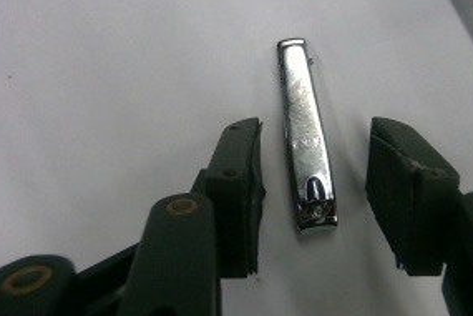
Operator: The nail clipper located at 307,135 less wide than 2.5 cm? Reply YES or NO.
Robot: YES
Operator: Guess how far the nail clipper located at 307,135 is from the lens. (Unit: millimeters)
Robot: approx. 107 mm
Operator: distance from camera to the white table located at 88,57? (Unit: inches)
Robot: approx. 4.4 in
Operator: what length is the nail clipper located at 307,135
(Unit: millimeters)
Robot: approx. 56 mm
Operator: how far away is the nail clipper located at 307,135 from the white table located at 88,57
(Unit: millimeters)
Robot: approx. 72 mm
